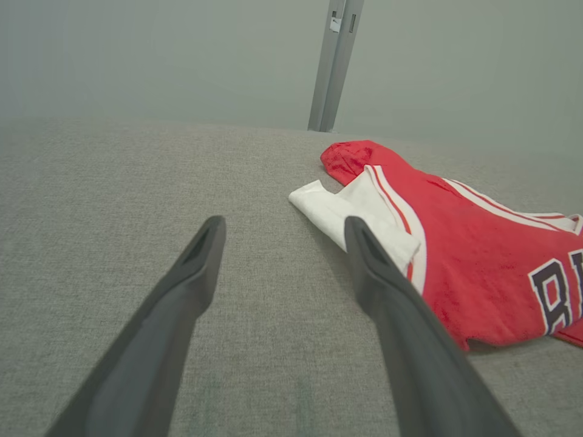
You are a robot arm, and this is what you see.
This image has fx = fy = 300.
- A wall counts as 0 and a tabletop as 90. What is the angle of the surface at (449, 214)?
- 71°
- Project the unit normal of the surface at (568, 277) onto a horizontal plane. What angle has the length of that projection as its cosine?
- 53°
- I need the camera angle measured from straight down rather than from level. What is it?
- 47°
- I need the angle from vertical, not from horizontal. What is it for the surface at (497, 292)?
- 66°
